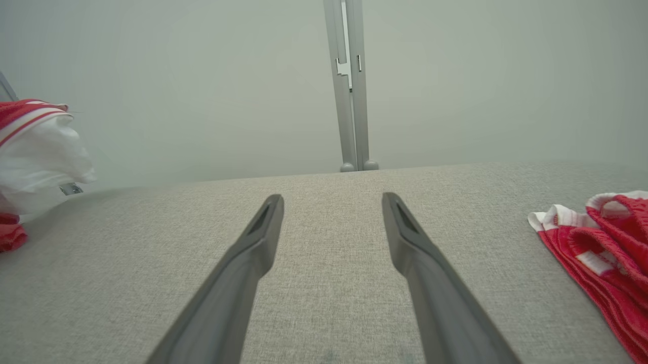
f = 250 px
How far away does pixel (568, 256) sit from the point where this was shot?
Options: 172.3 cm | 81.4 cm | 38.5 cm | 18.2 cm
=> 18.2 cm
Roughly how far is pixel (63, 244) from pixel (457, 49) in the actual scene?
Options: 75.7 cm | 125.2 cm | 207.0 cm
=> 75.7 cm
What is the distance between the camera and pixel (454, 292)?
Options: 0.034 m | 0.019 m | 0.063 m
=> 0.063 m
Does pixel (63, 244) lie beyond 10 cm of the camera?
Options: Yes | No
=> Yes
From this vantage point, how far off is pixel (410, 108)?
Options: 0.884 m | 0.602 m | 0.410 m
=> 0.602 m
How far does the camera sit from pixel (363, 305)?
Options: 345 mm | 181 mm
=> 181 mm
